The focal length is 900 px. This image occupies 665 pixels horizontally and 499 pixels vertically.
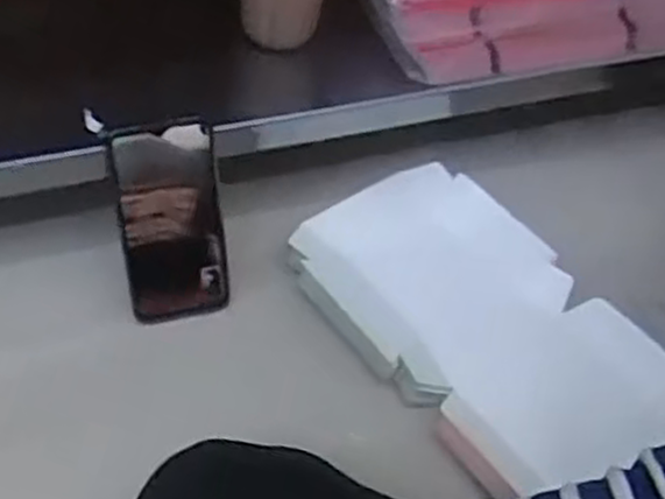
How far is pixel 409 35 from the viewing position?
2.223 feet

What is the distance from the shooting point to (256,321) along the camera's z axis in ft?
2.287

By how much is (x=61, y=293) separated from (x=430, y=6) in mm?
354

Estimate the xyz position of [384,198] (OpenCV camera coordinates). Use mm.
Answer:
(42, -42, 770)

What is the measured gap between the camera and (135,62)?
87.7cm

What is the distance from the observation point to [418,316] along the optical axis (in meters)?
0.699

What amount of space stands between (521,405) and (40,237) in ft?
1.273

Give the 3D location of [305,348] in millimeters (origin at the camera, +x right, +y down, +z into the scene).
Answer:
(-22, 77, 700)

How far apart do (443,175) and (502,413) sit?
223 mm

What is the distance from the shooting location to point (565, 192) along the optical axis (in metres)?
0.828

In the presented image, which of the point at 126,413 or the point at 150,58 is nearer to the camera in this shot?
the point at 126,413

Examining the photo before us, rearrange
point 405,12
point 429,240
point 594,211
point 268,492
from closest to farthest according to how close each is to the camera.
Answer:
point 268,492, point 405,12, point 429,240, point 594,211

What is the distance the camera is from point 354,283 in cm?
71.0

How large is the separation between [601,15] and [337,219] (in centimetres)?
25.3

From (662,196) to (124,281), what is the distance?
18.79 inches

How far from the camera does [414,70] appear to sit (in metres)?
0.706

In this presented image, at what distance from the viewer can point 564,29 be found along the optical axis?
2.324 ft

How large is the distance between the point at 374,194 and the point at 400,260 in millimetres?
71

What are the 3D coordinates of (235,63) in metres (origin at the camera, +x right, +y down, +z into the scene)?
(-0.094, -0.178, 0.859)

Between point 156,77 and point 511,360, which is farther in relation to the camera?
point 156,77

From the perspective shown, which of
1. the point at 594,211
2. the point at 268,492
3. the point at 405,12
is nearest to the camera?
the point at 268,492

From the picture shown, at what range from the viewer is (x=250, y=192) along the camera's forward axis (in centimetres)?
77.3

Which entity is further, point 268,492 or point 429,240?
point 429,240
